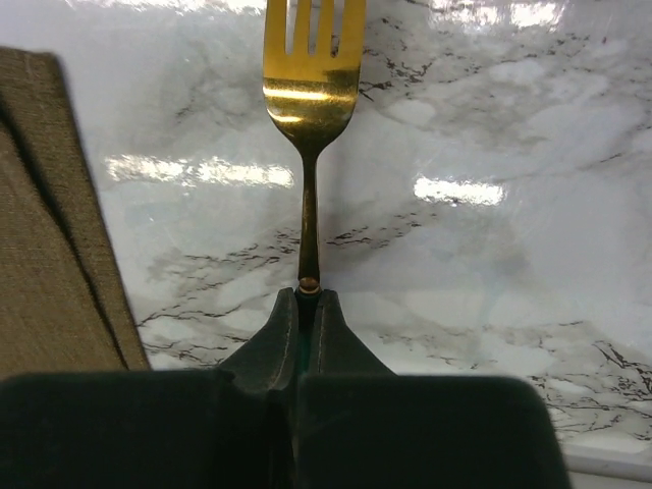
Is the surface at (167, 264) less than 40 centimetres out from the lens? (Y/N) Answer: Y.
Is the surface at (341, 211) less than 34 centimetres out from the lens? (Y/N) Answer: Y.
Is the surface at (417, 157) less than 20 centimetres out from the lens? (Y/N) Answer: Y.
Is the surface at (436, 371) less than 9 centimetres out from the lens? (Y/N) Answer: N.
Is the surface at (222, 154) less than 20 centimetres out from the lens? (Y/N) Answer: Y.
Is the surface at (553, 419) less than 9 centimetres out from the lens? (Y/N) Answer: N.
